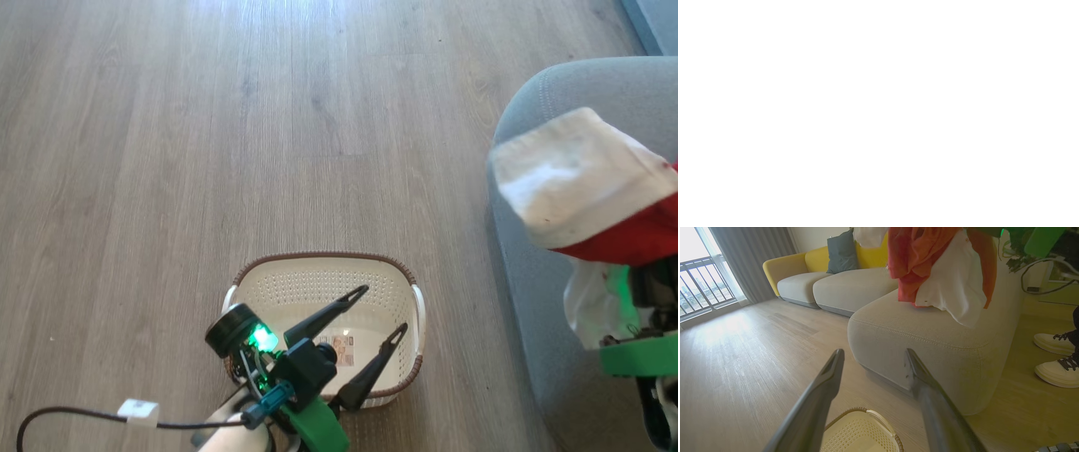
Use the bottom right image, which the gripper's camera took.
Q1. is the blue-grey cushion at pixel x=842, y=252 closer than 3 m to the camera
Answer yes or no.
A1. yes

Q2. Need depth of the yellow-backed sofa at pixel x=817, y=258 from the camera. Report lengths in metres.
A2. Roughly 2.26 m from the viewpoint.

Q3. Which object lies further away from the lens, the seat at pixel x=928, y=346 or the spot at pixel x=848, y=274?
A3. That would be the spot at pixel x=848, y=274.

Q4. is the spot at pixel x=761, y=247 more distant from the lens than the spot at pixel x=947, y=386
Answer yes or no.
A4. yes

